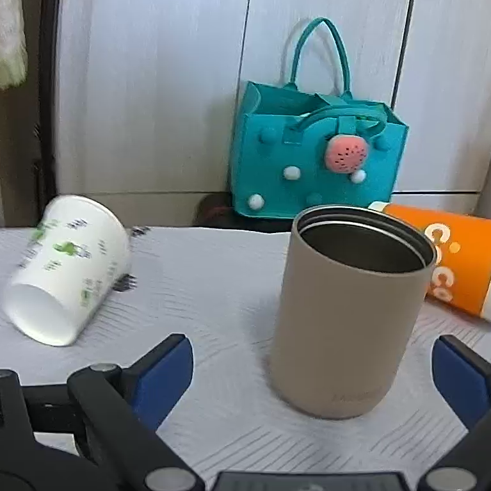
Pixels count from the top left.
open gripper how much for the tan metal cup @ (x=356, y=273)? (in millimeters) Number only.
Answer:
70
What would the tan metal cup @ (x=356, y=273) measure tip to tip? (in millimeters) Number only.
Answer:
117
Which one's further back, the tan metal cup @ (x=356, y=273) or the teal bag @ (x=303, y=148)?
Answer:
teal bag
